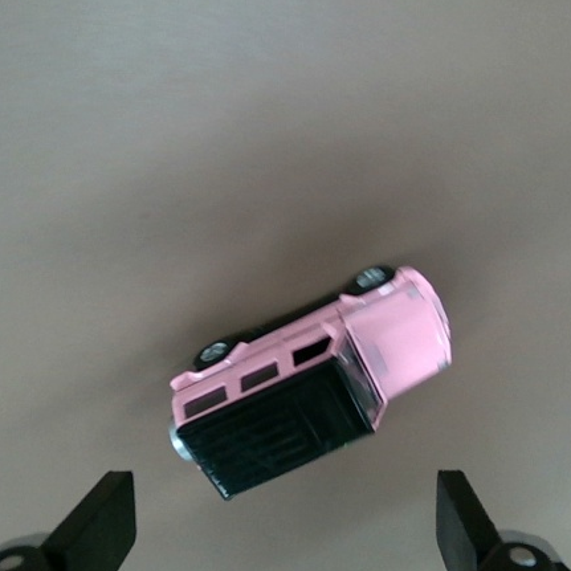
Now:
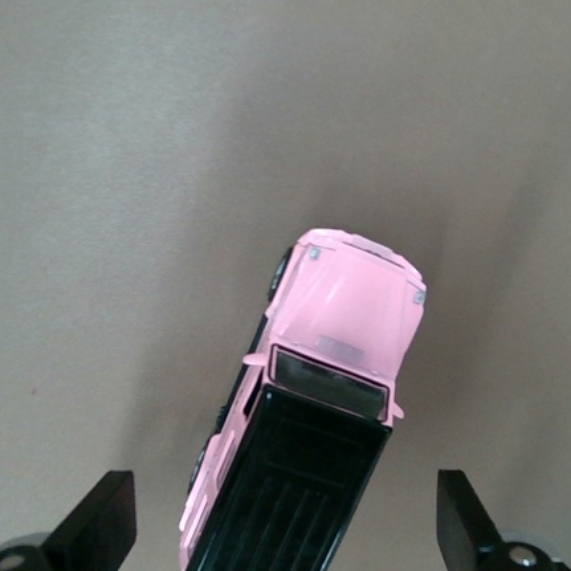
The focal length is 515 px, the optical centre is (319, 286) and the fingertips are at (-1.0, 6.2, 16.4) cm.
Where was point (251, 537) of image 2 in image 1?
[245, 433]
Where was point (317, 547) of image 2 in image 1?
[276, 468]
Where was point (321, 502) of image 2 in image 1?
[302, 445]
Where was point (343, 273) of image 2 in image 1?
[416, 317]
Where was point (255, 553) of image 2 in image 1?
[239, 444]
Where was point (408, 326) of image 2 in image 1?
[421, 374]
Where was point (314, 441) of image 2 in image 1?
[329, 409]
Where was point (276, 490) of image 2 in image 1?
[284, 419]
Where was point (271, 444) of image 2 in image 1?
[306, 391]
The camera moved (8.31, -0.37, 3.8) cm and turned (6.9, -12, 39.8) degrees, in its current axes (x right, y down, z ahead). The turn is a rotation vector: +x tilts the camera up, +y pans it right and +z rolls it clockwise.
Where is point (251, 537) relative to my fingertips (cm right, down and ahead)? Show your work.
In image 1: (245, 433)
Lens distortion: small
Without the rotation = (245, 433) rotated by (-6.9, 12, -39.8) degrees = (483, 478)
Disparity in x = 483 - 251 = 232 px
Pixels from centre = 483 - 319 = 164 px
Depth = (focal length * move right - pixels from centre * move ahead) / disparity = (515 * 8.31 - 164 * 3.8) / 232 = (4279.65 - 623.2) / 232 = 3656.45 / 232 = 15.8 cm
Right of the camera = (x - centre x) * depth / focal length = (251 - 319) * 15.8 / 515 = -2.1 cm
Down from the camera = (y - centre y) * depth / focal length = (537 - 286) * 15.8 / 515 = 7.7 cm
From the fingertips = (right, down, depth) - fingertips = (-2.1, 7.7, 15.8) - (-1.0, 6.2, 16.4) = (-1.1, 1.5, -0.6) cm
Would closing now pinch that exact spot? maybe
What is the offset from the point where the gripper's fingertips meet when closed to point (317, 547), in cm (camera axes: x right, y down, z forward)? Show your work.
In image 1: (276, 468)
Lens distortion: small
Without the rotation = (276, 468) rotated by (-6.9, 12, -39.8) degrees = (536, 489)
Disparity in x = 536 - 317 = 219 px
Pixels from centre = 536 - 319 = 217 px
Depth = (focal length * move right - pixels from centre * move ahead) / disparity = (515 * 8.31 - 217 * 3.8) / 219 = (4279.65 - 824.6) / 219 = 3455.05 / 219 = 15.8 cm
Right of the camera = (x - centre x) * depth / focal length = (317 - 319) * 15.8 / 515 = -0.1 cm
Down from the camera = (y - centre y) * depth / focal length = (547 - 286) * 15.8 / 515 = 8.0 cm
From the fingertips = (right, down, depth) - fingertips = (-0.1, 8.0, 15.8) - (-1.0, 6.2, 16.4) = (0.9, 1.8, -0.6) cm
Would closing now pinch that exact spot? no
